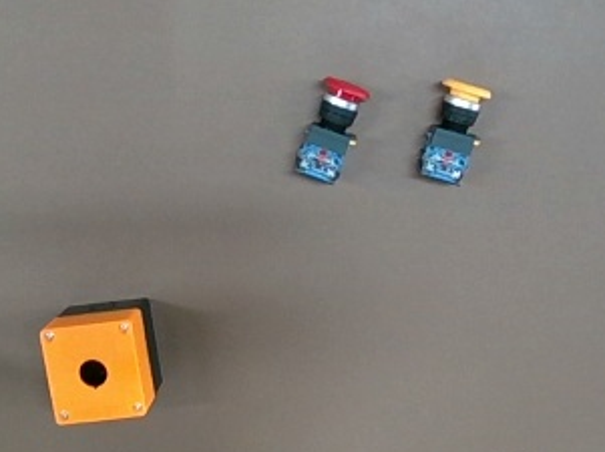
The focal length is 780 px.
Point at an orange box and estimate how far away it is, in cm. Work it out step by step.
Position in the image: (97, 348)
Endpoints: (48, 369), (155, 355)
Apparent size = √((155 - 48)² + (369 - 355)²) = 108 px
Actual size ≈ 8.1 cm
Depth = focal length · actual size / apparent size = 780 · 8.1 / 108 = 58.5 cm
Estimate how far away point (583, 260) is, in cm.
63.9
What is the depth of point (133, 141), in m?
0.628
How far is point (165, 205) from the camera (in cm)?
63.6
